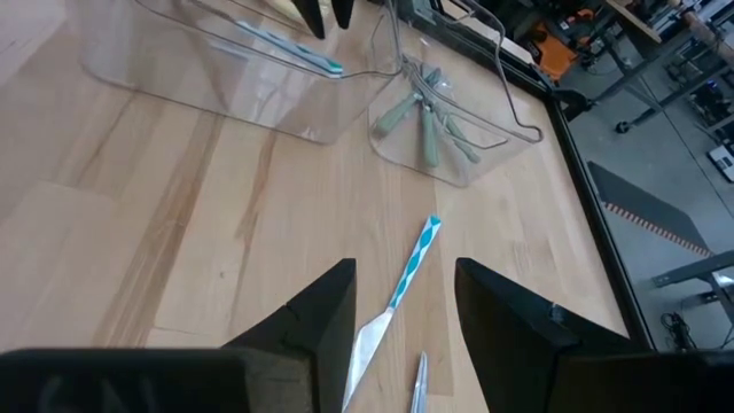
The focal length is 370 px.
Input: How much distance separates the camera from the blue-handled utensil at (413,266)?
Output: ~34.4 cm
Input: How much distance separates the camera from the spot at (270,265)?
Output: ~28.0 cm
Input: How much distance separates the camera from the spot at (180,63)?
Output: ~27.9 cm
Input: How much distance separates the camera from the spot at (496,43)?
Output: ~71.2 cm
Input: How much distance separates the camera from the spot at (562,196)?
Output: ~56.5 cm
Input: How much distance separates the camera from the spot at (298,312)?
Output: ~7.1 cm
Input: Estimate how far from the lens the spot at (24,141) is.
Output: ~24.1 cm
